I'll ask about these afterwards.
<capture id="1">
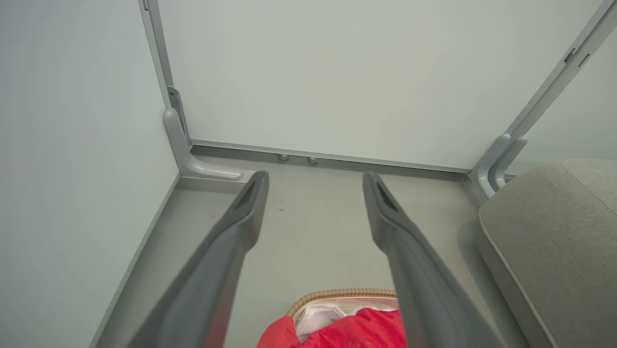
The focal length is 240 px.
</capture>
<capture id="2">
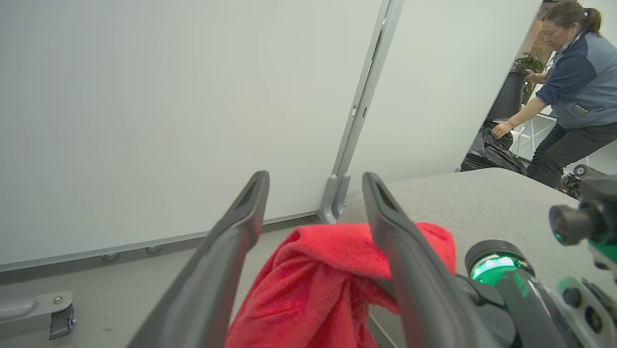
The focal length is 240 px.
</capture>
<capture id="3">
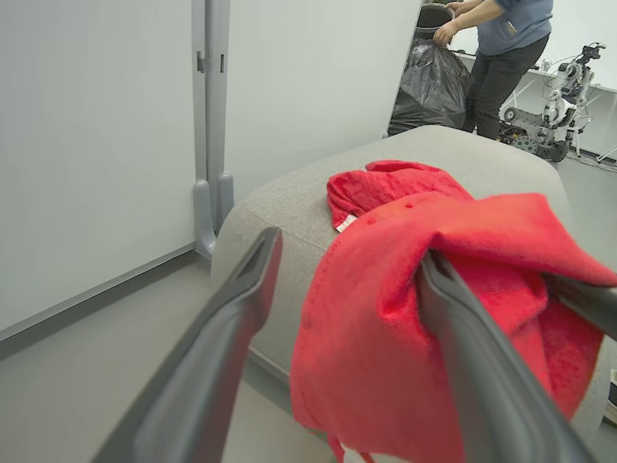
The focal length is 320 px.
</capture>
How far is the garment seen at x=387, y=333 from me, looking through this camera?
Around 0.092 metres
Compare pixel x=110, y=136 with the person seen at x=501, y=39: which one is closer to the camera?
Pixel x=110, y=136
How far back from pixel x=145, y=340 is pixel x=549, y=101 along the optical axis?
Around 1.665 metres
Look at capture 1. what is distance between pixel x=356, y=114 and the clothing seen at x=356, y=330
Around 0.491 metres
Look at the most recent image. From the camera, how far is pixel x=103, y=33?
Around 0.454 metres
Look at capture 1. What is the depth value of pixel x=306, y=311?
Around 0.357 metres
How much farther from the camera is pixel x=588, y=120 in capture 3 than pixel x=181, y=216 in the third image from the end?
1.986 metres
